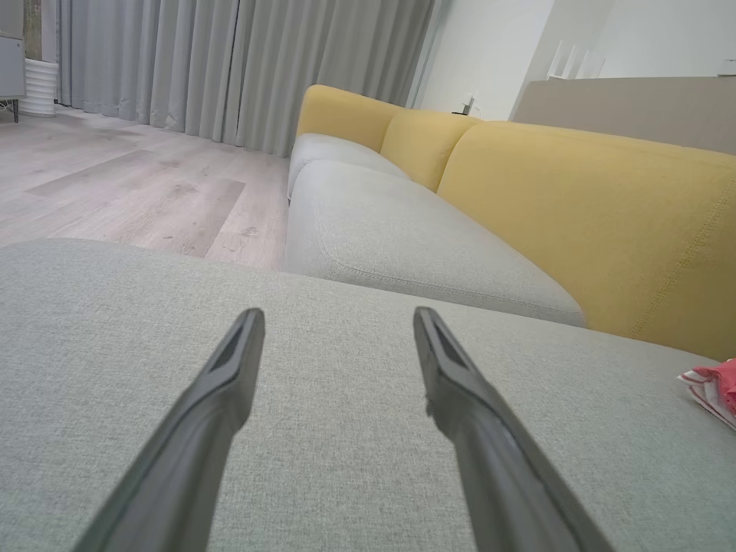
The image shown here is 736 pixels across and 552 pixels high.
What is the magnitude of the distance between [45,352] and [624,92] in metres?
1.568

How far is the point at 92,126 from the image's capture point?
2.528 metres

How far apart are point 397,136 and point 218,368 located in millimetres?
2531

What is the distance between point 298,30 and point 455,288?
10.885 feet

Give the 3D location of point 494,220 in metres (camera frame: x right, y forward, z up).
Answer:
(0.394, 1.212, 0.173)

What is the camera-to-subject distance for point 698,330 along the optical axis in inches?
28.00

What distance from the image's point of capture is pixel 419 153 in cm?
195.7

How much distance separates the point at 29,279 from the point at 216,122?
136.47 inches

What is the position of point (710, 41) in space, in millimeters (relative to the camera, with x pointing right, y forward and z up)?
(1109, 1252, 763)

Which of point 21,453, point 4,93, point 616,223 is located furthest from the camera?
point 4,93

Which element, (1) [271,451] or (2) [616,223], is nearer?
(1) [271,451]

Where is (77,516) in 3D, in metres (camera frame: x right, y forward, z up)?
(-0.125, 0.143, -0.104)

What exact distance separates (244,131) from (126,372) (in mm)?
3570

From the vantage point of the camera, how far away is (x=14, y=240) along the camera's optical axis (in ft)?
3.152

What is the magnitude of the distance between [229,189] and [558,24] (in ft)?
5.685

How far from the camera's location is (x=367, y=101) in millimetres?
2711

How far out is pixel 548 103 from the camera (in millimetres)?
1601

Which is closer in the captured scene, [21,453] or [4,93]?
[21,453]

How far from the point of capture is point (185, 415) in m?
0.065

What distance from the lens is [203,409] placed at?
6.7 cm

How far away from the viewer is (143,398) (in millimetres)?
206

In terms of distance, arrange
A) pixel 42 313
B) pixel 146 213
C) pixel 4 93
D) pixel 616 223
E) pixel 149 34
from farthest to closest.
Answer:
1. pixel 149 34
2. pixel 4 93
3. pixel 146 213
4. pixel 616 223
5. pixel 42 313

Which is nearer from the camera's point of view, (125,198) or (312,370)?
(312,370)
